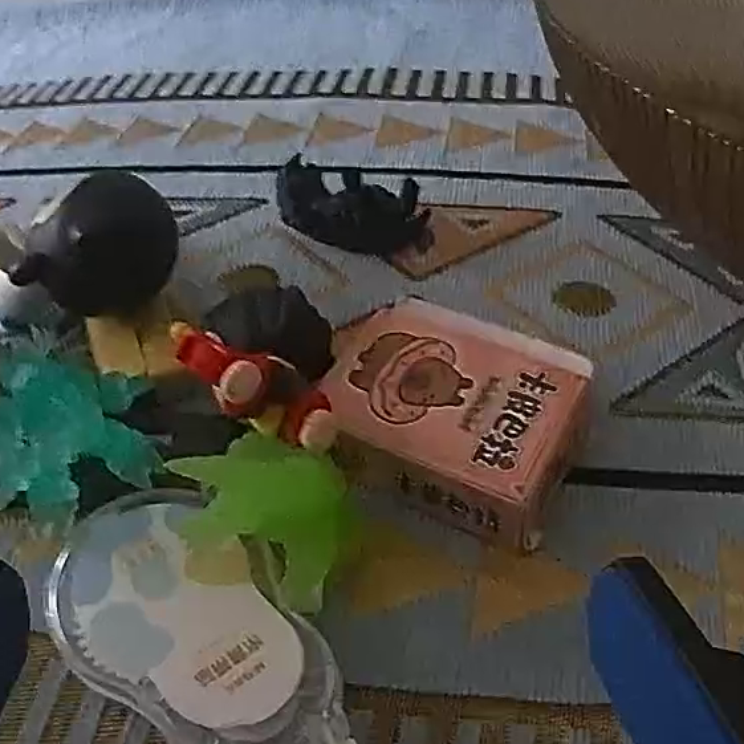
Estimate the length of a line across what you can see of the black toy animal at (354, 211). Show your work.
Physical span ≈ 4.8 cm
Opposite edges: (274, 196), (429, 226)
Span in the image = sqrt((429 - 274)^2 + (226 - 196)^2) = 158 px
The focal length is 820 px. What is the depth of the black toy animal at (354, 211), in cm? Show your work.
Distance = focal length * physical span / span in the image = 820 * 4.8 / 158 = 24.9 cm
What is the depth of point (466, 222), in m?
0.26
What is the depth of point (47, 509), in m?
0.16
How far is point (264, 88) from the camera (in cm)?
34.2
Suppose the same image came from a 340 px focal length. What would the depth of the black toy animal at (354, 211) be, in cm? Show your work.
Distance = focal length * physical span / span in the image = 340 * 4.8 / 158 = 10.3 cm
